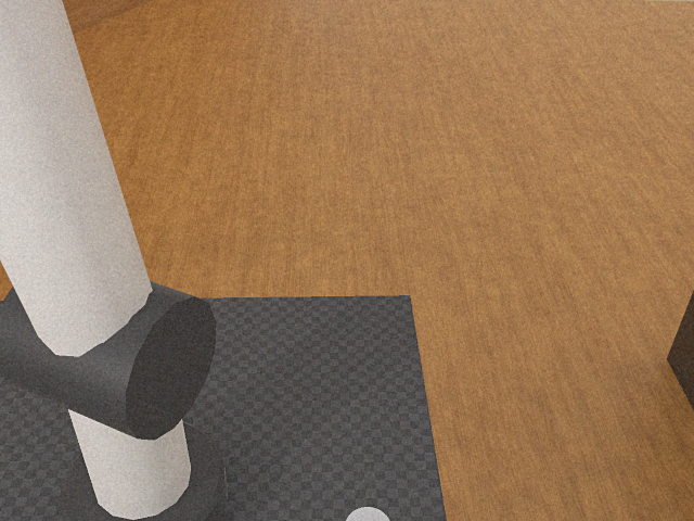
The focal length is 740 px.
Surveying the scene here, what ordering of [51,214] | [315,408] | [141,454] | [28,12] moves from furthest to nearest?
[315,408], [141,454], [51,214], [28,12]

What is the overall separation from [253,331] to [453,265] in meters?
1.612

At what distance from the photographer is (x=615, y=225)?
251.0 cm

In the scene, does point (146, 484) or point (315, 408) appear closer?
point (146, 484)

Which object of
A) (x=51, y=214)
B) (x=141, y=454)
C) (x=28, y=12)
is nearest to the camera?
(x=28, y=12)

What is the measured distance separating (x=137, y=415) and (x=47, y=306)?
8.7 centimetres

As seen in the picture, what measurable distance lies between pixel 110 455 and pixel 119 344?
114mm

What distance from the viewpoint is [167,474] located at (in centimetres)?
54.3

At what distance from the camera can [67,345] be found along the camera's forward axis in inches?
17.28

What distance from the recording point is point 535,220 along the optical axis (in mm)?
2523

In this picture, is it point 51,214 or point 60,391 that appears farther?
point 60,391

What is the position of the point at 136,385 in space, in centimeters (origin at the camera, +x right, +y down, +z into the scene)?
(-12.6, 7.5, 44.1)

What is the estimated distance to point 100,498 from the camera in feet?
1.819

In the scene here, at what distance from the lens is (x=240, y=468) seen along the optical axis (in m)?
0.634

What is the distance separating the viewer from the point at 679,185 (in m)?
2.722

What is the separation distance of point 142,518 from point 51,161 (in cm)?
31.3

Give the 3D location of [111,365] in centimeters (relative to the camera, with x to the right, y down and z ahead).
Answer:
(-13.9, 6.2, 43.7)

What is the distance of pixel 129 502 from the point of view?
1.772 ft

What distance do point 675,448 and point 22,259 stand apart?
1737 millimetres

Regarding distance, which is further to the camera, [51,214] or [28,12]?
[51,214]

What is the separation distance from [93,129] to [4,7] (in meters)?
0.080

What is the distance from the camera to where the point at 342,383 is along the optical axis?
0.713 metres

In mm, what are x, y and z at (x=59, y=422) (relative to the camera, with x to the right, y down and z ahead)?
(-261, 147, 670)
